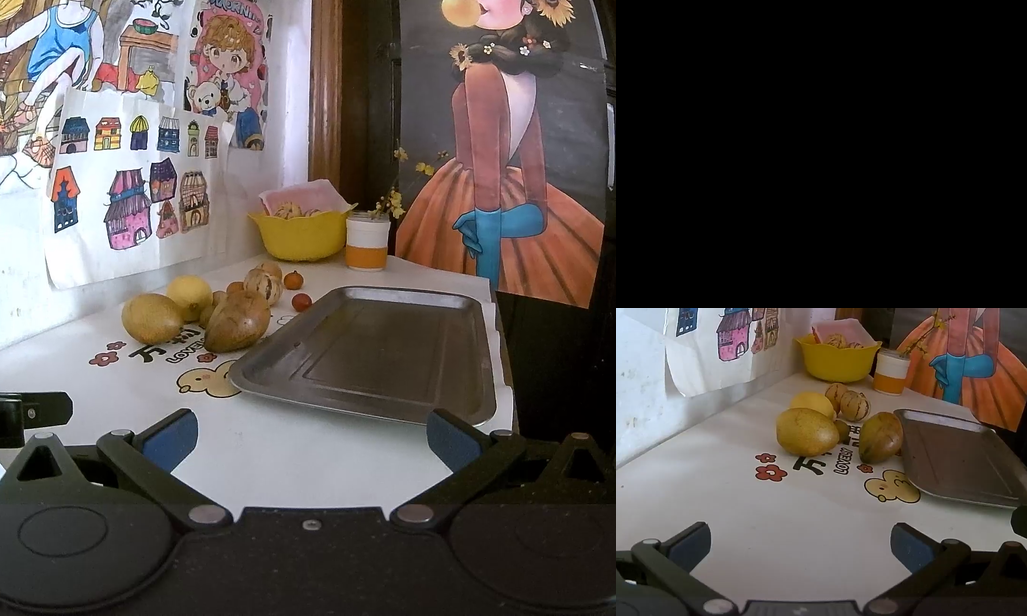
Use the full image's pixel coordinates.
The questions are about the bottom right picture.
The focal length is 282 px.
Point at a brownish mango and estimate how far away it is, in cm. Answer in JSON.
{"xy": [881, 437], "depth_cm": 30.1}
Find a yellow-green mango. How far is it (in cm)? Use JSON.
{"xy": [807, 432], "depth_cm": 28.4}
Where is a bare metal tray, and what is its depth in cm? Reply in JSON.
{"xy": [966, 459], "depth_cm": 36.4}
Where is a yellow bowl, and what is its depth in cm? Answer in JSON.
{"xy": [838, 360], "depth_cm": 60.1}
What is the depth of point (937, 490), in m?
0.254
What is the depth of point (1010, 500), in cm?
25.6
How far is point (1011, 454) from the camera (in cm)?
35.8
